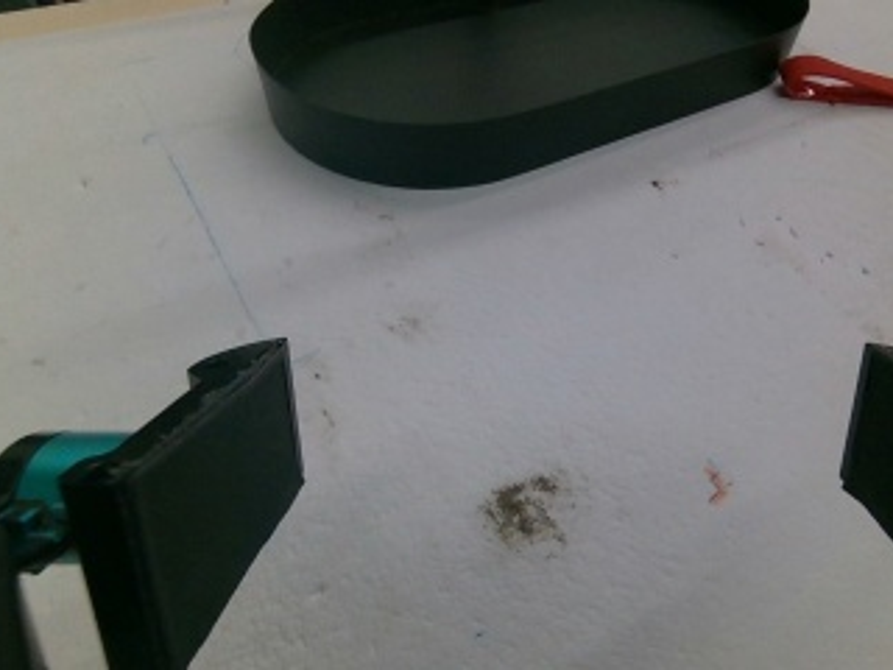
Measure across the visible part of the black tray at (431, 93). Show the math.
Physical size ~ 23.9 cm
Edge pixels: (266, 93), (746, 93)
Size in the image = 746 - 266 = 480 px
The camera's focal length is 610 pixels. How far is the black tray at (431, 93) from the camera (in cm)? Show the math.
Distance from the camera = focal length * physical size / size in the image = 610 * 23.9 / 480 = 30.4 cm
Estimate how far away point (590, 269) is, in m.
0.235
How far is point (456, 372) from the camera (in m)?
0.198
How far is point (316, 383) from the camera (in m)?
0.192
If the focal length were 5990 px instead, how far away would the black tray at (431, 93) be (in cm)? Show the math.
Distance from the camera = focal length * physical size / size in the image = 5990 * 23.9 / 480 = 298.3 cm
